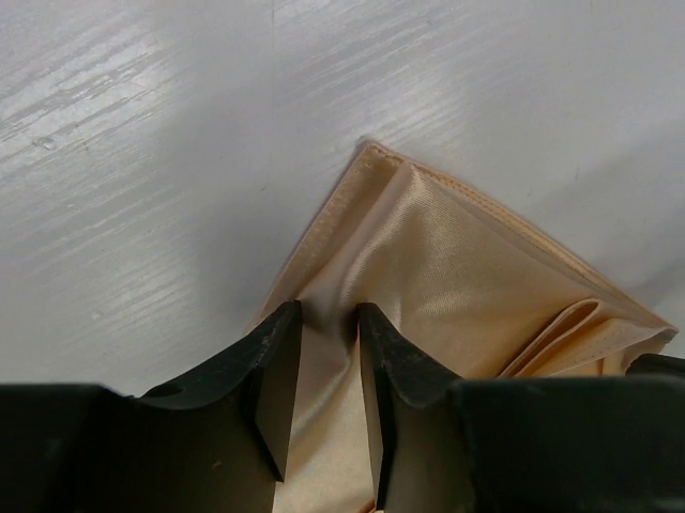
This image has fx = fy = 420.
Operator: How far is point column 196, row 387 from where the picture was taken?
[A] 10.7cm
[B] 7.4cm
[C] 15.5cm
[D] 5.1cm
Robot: [B]
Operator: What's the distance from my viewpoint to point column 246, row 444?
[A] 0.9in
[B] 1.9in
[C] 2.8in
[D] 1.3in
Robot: [C]
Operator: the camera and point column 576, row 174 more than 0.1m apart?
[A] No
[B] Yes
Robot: [B]
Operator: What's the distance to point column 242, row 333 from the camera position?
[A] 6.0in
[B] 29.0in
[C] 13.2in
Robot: [A]
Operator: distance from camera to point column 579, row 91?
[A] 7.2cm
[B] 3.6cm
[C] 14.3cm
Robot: [C]
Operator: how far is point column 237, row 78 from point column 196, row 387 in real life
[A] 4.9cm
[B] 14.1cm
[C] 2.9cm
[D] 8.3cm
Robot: [D]
